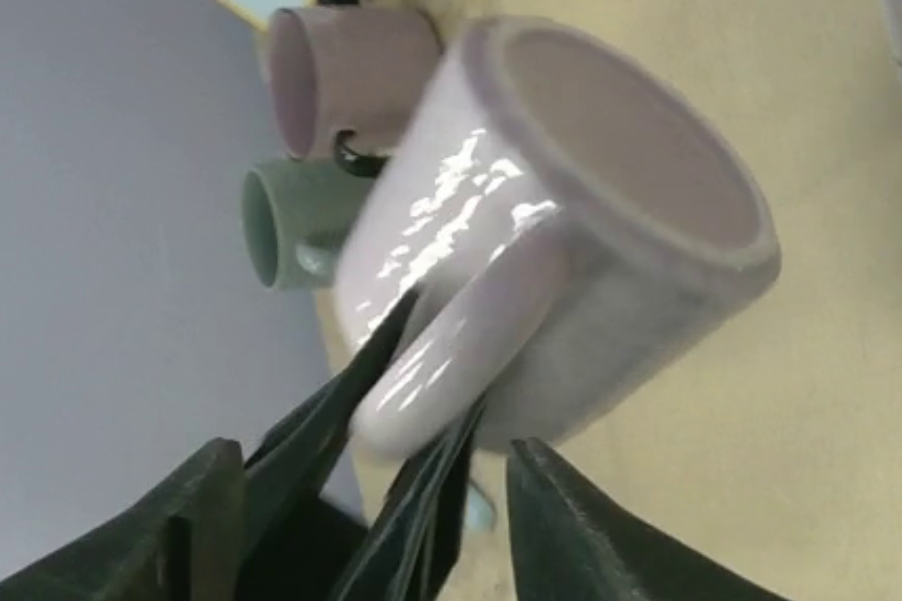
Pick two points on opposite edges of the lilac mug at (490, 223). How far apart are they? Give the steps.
Physical span ≈ 8.6 cm
Edges: (413, 120), (621, 397)
Span in pixels = √((621 − 413)² + (397 − 120)²) = 346 px
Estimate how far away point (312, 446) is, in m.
0.217
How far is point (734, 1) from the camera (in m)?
0.348
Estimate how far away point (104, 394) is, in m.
0.779
